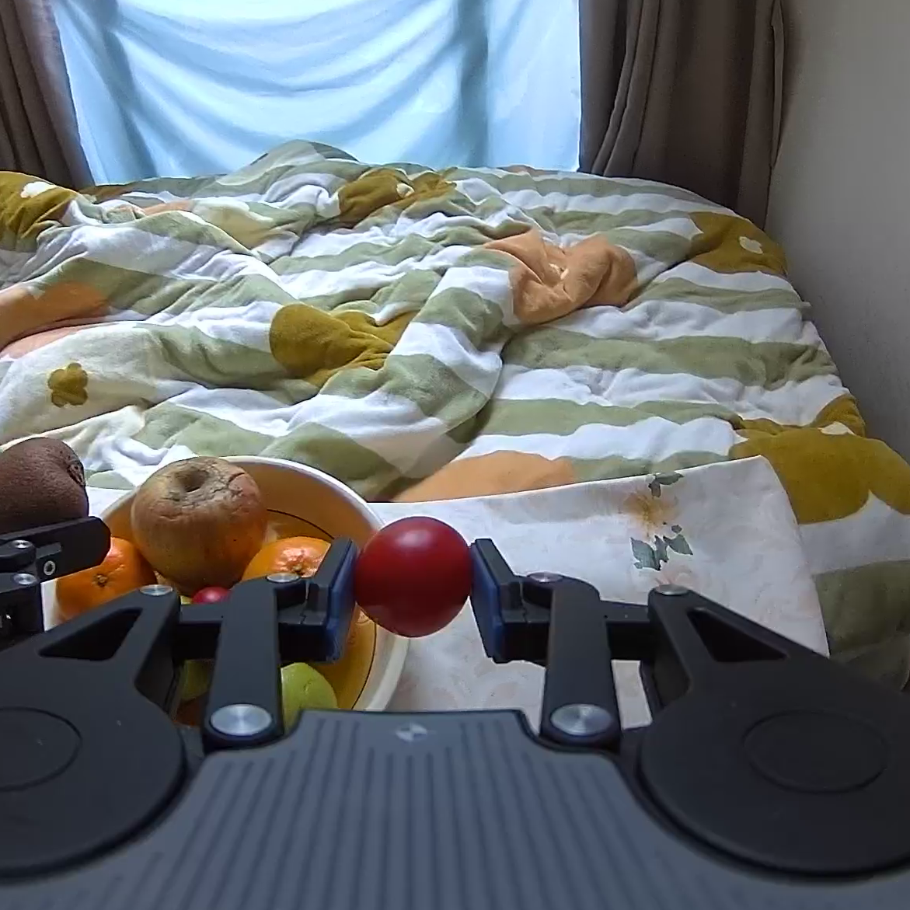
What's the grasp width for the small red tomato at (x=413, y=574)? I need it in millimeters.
27 millimeters.
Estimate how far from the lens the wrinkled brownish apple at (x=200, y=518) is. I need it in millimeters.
256 millimeters.
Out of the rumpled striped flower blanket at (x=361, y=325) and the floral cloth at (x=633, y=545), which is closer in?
The floral cloth.
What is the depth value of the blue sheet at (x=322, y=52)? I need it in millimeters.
1163 millimeters.
